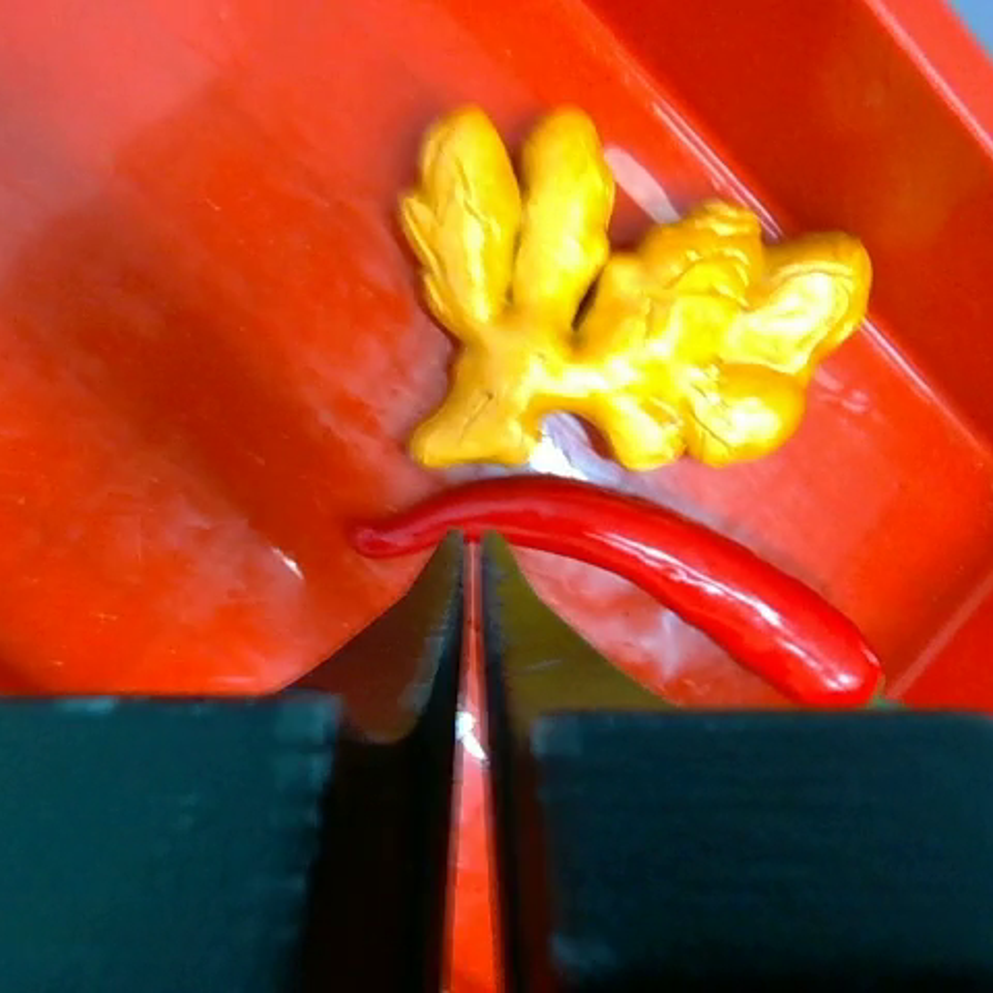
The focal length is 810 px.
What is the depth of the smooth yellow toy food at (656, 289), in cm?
20.7
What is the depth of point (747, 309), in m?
0.203
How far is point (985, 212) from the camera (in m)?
0.176
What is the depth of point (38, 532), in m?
0.209
